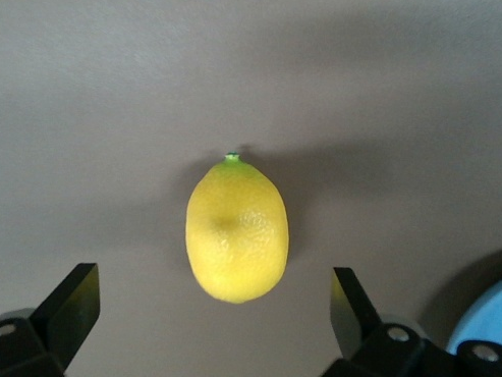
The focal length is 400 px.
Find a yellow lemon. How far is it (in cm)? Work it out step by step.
Position in the image: (235, 226)
Edge pixels: (237, 155), (237, 303)
Size in pixels = 303 - 155 = 148 px
Actual size: about 8.7 cm
Distance = focal length * actual size / size in pixels = 400 * 8.7 / 148 = 23.5 cm
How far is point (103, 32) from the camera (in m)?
0.25
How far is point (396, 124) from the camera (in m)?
0.25
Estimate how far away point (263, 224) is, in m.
0.22
